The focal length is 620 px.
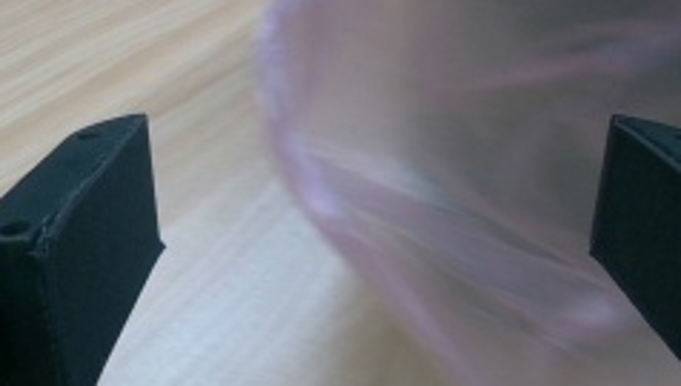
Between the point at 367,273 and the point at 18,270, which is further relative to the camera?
the point at 367,273

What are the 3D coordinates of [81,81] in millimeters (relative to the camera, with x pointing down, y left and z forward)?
(-55, 128, 300)

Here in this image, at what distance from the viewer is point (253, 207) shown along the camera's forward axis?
25.6cm

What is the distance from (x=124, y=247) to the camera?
0.09 m

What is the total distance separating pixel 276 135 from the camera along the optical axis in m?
0.28

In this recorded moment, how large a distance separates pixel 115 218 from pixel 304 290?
0.488ft

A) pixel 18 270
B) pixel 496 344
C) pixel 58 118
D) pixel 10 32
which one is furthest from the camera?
pixel 10 32

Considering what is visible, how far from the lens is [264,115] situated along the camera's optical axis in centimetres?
28.8

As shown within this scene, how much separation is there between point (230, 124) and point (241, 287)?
0.284 feet

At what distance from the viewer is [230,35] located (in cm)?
32.7

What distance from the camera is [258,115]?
29.0 centimetres

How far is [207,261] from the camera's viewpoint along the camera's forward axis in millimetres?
239

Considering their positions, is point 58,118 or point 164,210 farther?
point 58,118

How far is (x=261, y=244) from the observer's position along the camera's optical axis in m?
0.24

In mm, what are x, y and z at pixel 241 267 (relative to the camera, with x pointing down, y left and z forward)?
(28, 38, 237)

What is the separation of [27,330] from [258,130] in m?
0.22

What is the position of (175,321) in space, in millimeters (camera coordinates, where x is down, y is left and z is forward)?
(45, 58, 223)

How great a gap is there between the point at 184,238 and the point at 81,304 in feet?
0.55

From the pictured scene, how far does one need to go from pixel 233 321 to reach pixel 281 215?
0.05m

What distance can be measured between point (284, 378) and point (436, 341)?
2.10 inches

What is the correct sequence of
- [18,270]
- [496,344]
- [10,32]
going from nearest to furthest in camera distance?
[18,270] → [496,344] → [10,32]

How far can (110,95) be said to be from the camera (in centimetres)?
29.5

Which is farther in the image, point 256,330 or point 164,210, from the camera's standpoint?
point 164,210
